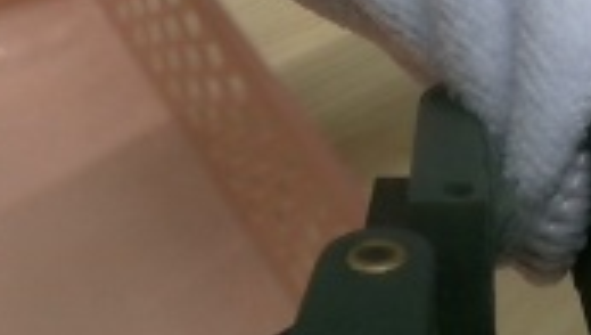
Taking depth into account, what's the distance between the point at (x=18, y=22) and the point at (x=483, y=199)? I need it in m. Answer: Close to 0.29 metres.
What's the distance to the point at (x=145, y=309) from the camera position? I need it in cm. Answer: The depth is 27 centimetres.
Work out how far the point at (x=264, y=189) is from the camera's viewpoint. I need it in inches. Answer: Around 10 inches.
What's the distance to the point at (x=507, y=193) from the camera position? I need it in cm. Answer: 9 centimetres from the camera.
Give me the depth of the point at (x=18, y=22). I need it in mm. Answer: Around 332 millimetres.
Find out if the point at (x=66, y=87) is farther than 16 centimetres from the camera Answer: Yes.
